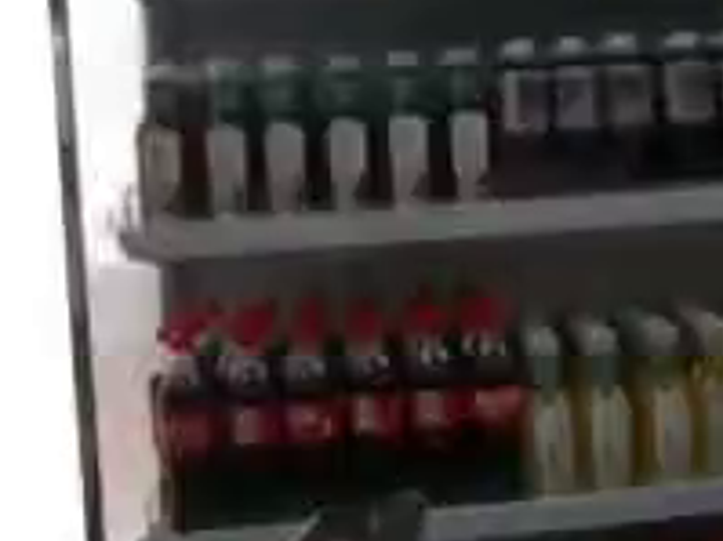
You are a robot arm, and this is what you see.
Input: What's the camera depth reading for pixel (59, 38) (centimeters)? A rough figure will do.
Output: 135 centimeters
Input: What is the depth value of pixel (103, 81) (centimeters)? A rough figure will do.
Output: 147 centimeters
Input: What's the camera depth reading for pixel (321, 491) (centimeters)? A rough figure will do.
Output: 149 centimeters
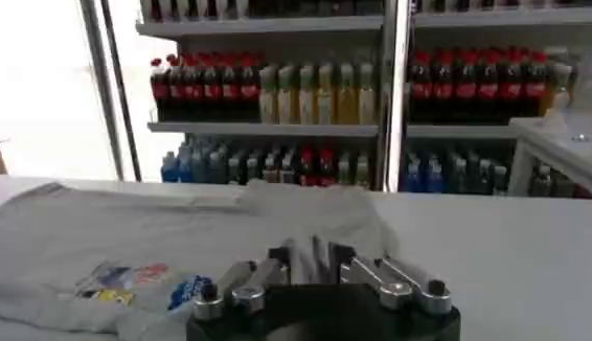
Input: What's the camera depth reading for pixel (169, 167) (centimeters)? A rough figure will do.
Output: 145 centimeters
Input: What is the depth value of pixel (15, 25) (centimeters)? A rough figure will do.
Output: 208 centimeters
Input: What's the camera depth reading for the shirt seen at (121, 254) (centimeters)? A rough figure will do.
Output: 38 centimeters
